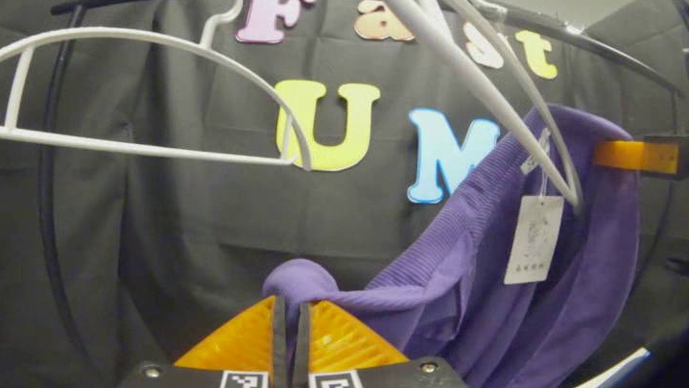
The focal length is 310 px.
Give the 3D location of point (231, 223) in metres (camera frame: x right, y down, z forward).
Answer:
(-0.314, 0.102, 0.827)

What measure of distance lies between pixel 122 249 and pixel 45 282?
0.991 feet

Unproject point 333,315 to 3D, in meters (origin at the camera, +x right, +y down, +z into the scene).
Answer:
(-0.002, 0.059, 0.121)

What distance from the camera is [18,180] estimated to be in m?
0.42

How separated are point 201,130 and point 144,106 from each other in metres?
0.23

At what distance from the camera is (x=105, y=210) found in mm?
697

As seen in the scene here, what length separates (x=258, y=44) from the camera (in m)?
0.91

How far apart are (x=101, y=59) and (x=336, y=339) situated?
1003 millimetres

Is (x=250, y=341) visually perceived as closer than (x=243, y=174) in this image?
Yes

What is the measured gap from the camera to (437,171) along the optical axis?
2.941 feet

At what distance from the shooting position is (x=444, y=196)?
0.90 metres

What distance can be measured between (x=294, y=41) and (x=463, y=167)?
74.3 cm

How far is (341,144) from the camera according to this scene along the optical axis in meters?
0.91

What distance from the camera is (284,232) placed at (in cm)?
84.2

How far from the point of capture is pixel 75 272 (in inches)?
22.79

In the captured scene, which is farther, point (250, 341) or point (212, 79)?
point (212, 79)

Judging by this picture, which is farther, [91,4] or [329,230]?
[329,230]

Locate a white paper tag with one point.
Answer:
(534,239)
